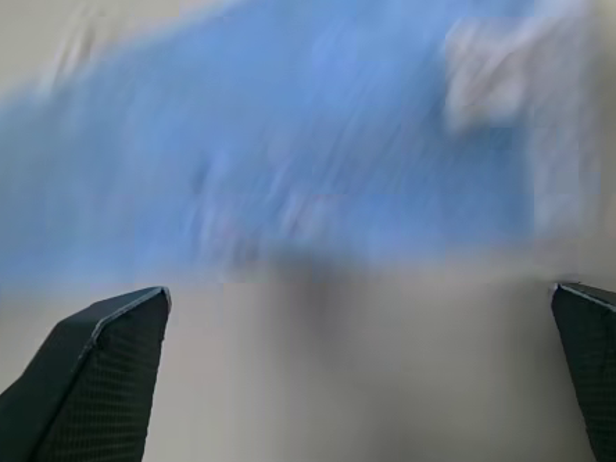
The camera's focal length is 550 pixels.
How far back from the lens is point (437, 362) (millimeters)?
102 millimeters.

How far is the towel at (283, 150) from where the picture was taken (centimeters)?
14.5 centimeters.

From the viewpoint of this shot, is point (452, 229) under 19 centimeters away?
Yes.

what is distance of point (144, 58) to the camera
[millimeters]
214 millimeters.

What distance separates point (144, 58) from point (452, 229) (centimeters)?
15.4 centimeters.

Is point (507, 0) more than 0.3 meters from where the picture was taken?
No.

